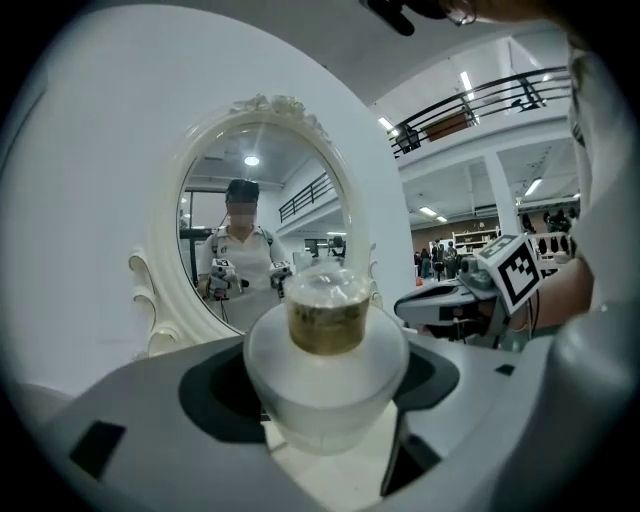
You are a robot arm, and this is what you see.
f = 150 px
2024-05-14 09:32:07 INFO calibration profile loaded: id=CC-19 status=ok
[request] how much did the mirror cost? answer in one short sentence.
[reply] i can't tell the mirror's price from a photo.
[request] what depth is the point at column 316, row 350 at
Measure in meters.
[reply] 0.075 metres.
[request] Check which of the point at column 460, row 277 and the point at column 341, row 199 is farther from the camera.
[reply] My answer is the point at column 341, row 199.
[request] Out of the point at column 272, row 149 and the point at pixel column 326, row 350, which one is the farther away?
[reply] That's the point at column 272, row 149.
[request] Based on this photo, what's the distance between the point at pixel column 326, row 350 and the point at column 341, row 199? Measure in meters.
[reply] My estimate is 0.492 metres.
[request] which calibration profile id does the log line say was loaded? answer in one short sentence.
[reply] the log says profile CC-19 was loaded.
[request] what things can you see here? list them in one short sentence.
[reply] there's a mirror with a decorative white frame, a frosted container with a clear and gold-brown top, a gripper, a black and white marker cube, a balcony railing and ceiling lights.
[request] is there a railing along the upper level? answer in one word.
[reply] yes
